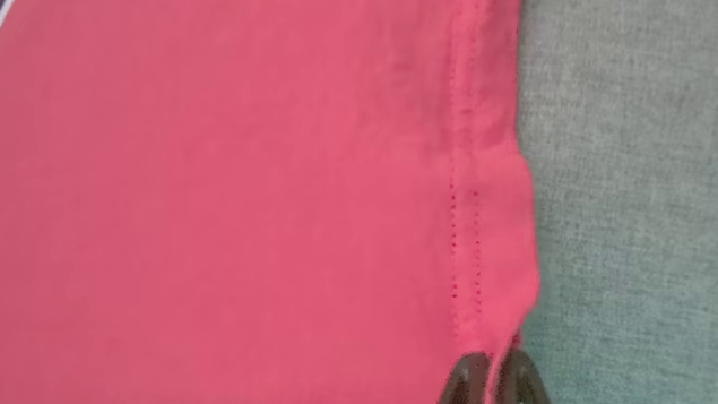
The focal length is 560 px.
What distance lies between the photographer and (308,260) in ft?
0.47

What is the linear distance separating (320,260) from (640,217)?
0.263 ft

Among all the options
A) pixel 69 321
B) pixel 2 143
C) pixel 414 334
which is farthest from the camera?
pixel 2 143

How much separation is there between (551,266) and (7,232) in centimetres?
14.2

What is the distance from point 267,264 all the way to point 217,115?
0.137ft

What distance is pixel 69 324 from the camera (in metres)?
0.16

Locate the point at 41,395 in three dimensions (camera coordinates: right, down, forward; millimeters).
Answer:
(-81, 50, 155)

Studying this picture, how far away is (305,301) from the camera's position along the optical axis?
0.462ft

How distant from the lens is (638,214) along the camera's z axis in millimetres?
130

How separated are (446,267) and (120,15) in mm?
115

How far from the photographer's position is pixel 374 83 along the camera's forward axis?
15.3 cm

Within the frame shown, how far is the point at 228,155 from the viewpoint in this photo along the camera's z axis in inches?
6.24

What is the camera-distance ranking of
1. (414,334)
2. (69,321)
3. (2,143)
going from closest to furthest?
(414,334), (69,321), (2,143)

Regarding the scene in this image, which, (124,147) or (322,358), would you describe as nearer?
(322,358)

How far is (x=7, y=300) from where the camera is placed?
16.3 centimetres

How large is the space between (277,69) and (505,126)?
6.1 centimetres

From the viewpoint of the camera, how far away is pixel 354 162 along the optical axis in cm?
14.7

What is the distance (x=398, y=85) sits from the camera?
0.15 m

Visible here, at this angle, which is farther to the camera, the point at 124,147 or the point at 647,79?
the point at 124,147

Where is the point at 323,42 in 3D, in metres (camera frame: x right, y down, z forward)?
(-0.008, -0.040, 0.160)

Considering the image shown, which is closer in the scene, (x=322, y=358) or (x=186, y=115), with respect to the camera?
(x=322, y=358)

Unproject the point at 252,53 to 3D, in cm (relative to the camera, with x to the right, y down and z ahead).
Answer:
(-2.6, -3.7, 16.5)
